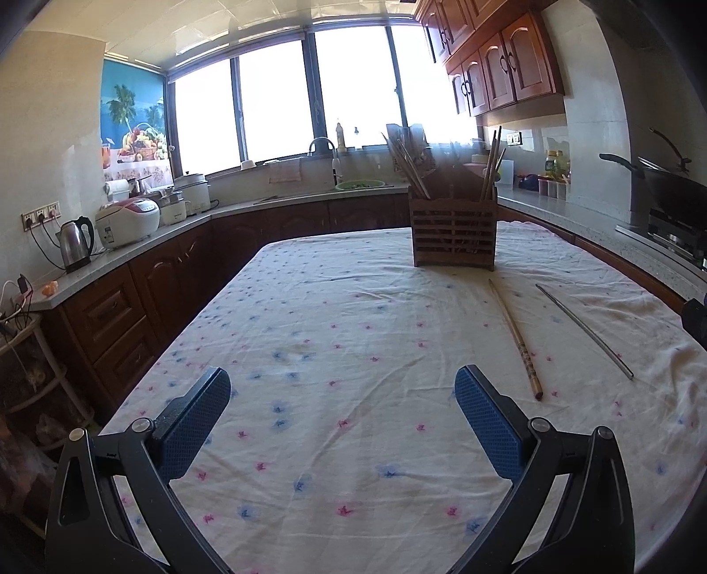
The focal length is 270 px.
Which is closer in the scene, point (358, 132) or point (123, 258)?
point (123, 258)

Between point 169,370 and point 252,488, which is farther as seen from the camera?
point 169,370

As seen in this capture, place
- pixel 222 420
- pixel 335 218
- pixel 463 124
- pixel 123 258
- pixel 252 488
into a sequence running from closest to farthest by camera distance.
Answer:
pixel 252 488
pixel 222 420
pixel 123 258
pixel 335 218
pixel 463 124

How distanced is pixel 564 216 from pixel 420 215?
499 mm

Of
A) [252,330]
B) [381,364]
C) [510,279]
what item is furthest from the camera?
[510,279]

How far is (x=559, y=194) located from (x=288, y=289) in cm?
120.0

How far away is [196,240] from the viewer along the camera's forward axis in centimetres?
133.2

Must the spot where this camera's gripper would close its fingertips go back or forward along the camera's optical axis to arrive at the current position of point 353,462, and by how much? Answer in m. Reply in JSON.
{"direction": "forward", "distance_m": 0.023}

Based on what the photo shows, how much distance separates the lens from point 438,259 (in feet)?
1.45

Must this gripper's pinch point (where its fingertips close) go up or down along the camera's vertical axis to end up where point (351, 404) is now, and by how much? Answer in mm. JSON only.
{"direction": "down", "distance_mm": 56}

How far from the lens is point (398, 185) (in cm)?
148.7

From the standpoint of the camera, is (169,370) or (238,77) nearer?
(169,370)

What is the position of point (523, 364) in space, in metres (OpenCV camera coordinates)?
(0.170, 0.069, 0.205)

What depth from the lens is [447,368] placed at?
224mm

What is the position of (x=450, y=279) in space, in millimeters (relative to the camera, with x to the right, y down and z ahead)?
(167, -16, 391)

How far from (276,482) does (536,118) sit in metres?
1.87

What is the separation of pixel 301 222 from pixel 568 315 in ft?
4.51

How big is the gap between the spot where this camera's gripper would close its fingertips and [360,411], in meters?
0.09

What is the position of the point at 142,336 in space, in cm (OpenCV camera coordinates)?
(-80.1, 18.7, 88.7)

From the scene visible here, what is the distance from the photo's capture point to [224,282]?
1.62 m

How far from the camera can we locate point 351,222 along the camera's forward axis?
145.5 cm

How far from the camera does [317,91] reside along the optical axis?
1738mm

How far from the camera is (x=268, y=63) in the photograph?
163.9 cm

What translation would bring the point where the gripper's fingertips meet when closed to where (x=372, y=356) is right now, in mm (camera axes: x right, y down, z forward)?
(31, 29, 125)

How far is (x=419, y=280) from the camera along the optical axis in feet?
1.32

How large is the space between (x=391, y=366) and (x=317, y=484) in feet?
0.42

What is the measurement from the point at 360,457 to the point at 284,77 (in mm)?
2460
